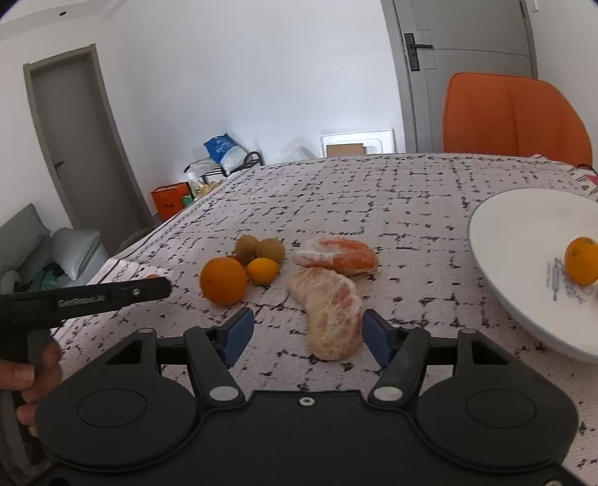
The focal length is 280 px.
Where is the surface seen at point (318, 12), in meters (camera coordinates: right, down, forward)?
(0.070, -1.397, 1.222)

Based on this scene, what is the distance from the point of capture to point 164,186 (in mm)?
2419

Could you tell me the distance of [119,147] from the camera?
2055mm

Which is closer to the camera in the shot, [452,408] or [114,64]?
[452,408]

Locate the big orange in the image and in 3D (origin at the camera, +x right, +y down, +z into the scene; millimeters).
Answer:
(223, 280), at (-66, 27, 214)

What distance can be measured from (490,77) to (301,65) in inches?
49.99

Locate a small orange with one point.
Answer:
[581, 261]

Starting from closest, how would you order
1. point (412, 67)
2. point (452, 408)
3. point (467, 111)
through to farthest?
point (452, 408), point (467, 111), point (412, 67)

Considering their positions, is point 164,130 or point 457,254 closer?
point 457,254

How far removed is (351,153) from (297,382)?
5.466 ft

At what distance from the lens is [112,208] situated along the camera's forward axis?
2156 millimetres

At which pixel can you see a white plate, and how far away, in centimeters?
(523, 232), 19.6 centimeters

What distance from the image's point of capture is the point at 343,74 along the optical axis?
1.428 m

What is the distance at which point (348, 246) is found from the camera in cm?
21.3

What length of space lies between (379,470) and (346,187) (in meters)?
0.368

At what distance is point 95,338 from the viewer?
0.214 m

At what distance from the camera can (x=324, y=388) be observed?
14.9cm

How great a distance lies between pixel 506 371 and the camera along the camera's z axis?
0.179 feet

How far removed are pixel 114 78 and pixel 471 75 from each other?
2870 mm

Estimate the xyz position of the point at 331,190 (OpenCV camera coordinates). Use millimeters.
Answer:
(33, -77, 379)
